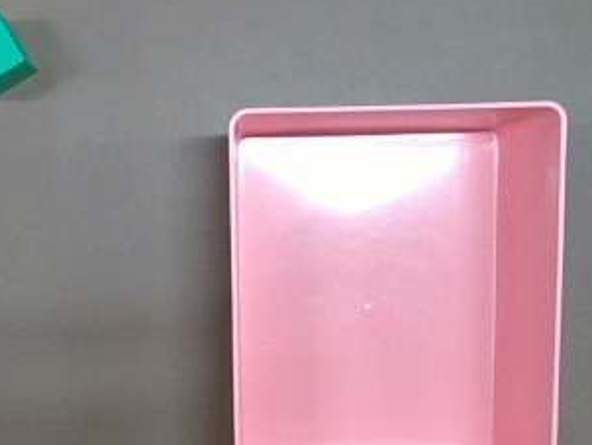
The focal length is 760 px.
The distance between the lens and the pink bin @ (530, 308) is 0.621 m.
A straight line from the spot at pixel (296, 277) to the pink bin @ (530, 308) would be 0.186 m long.
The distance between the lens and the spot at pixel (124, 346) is 0.641 m.
